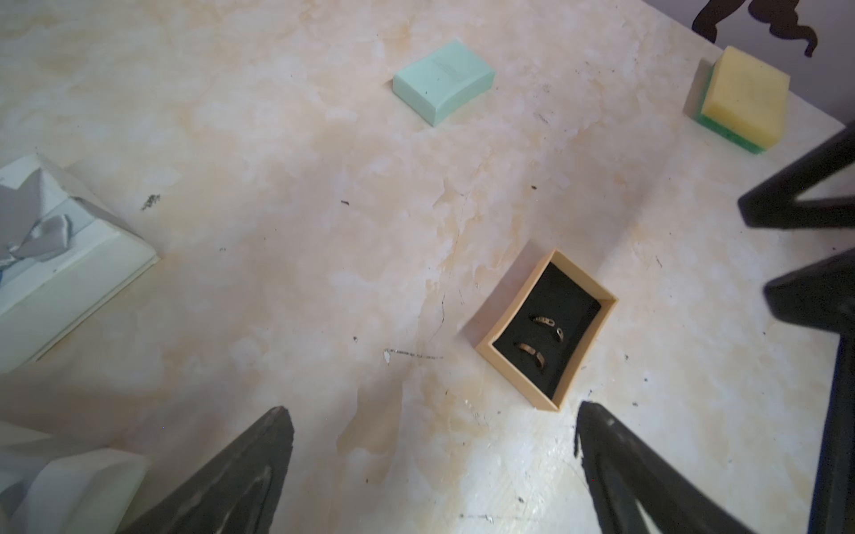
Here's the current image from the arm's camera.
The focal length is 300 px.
If the small tan box seen at (x=556, y=258) swapped spots with whatever lies at the centre of the frame, would the centre item head right or left? Answer: right
After a quarter turn to the right, which edge would the small tan box seen at (x=556, y=258) be closer to, the top or bottom? Answer: bottom
